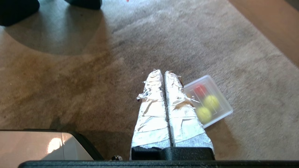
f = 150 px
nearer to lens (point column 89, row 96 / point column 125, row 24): point column 89, row 96
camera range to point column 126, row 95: 69 cm
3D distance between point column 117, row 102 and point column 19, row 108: 44 cm
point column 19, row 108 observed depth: 67 cm
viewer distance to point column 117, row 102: 68 cm
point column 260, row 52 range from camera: 78 cm
